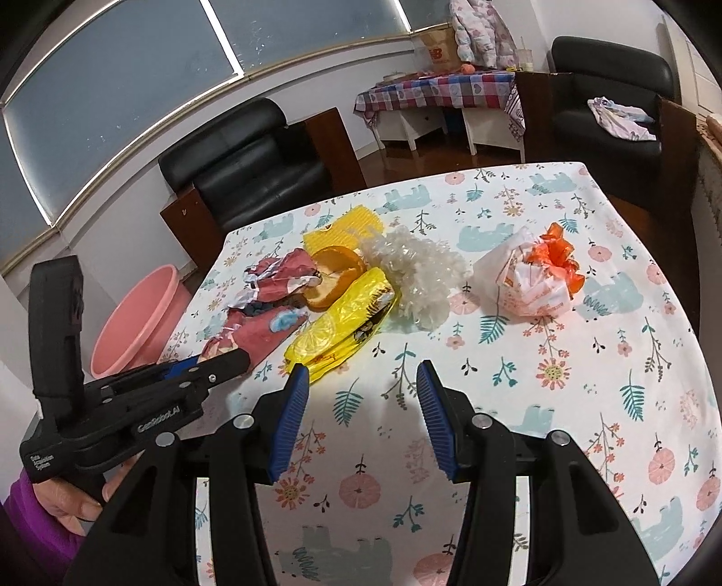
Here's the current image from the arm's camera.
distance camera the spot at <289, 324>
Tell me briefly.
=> Around 0.214 m.
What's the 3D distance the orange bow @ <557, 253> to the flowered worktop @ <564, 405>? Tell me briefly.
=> Estimated: 0.088 m.
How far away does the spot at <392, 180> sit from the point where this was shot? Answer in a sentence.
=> It's 1.546 m away.
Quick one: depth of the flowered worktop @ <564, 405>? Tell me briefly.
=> 0.112 m or so.
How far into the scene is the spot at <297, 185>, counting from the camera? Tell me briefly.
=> 1.138 m from the camera.
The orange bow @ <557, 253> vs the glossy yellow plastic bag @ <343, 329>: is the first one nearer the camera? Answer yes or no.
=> yes
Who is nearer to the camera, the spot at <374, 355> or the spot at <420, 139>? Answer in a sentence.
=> The nearer one is the spot at <374, 355>.
